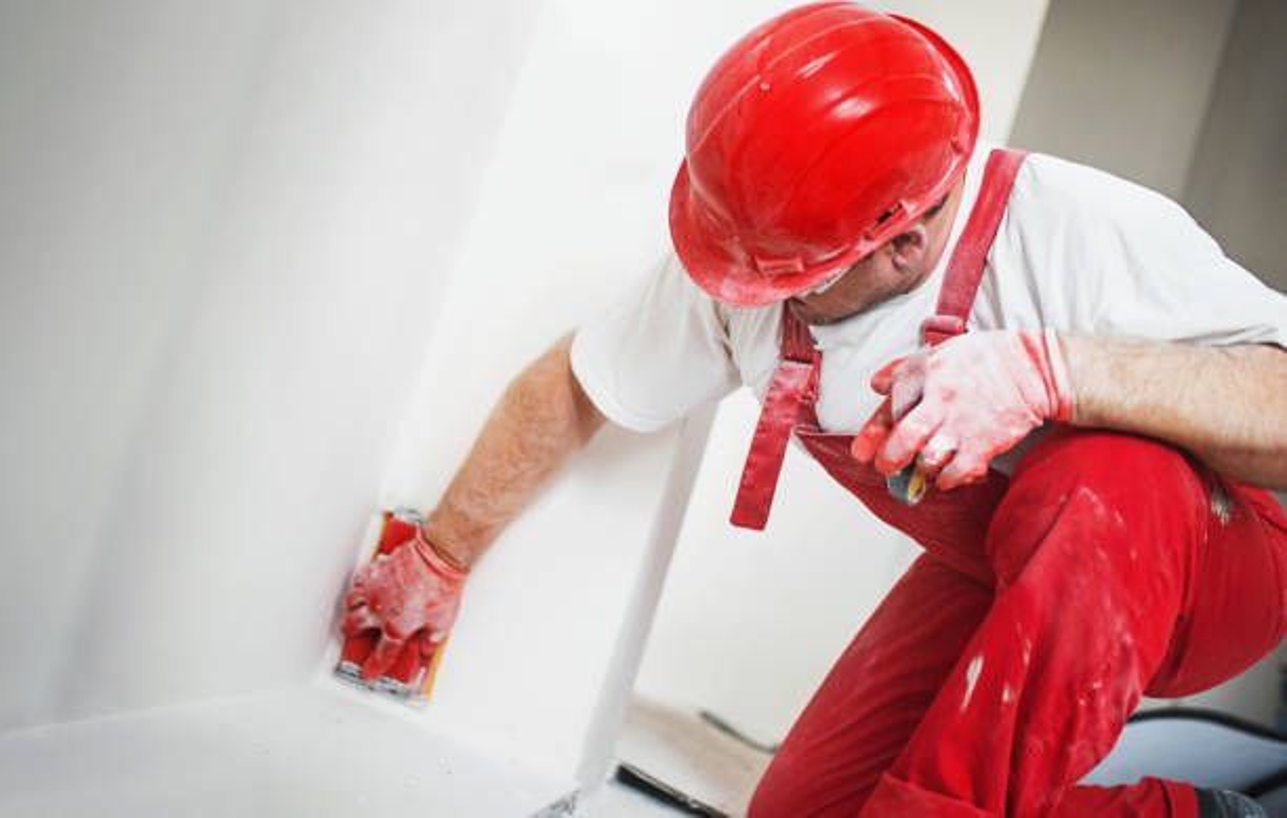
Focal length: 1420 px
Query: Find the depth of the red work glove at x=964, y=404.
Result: 1.12 m
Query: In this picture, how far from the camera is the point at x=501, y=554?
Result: 1.53 m
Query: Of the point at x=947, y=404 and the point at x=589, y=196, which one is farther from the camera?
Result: the point at x=589, y=196
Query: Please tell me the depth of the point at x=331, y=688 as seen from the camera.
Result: 1.50 m
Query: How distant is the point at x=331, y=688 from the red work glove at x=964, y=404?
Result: 0.76 m
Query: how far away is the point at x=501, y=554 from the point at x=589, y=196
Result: 0.40 m
